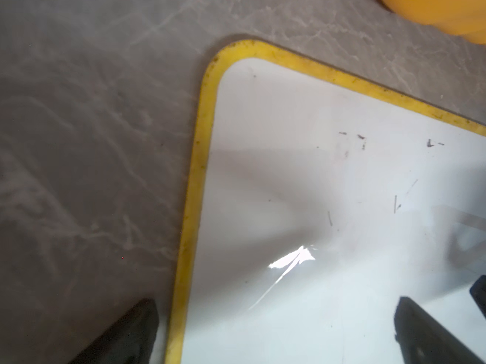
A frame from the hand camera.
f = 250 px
(1) How far ahead of the fingertips is the yellow-rimmed whiteboard at pixel column 359, row 199, measured along the gripper's pointing direction?
Solution: 4.7 cm
(2) left or right to line up w/ the yellow-rimmed whiteboard at pixel column 359, row 199?
Solution: right
(3) Homework: given the wrist camera view, must the robot's hand move up or down to point directly at the yellow-rimmed whiteboard at pixel column 359, row 199?
Solution: up
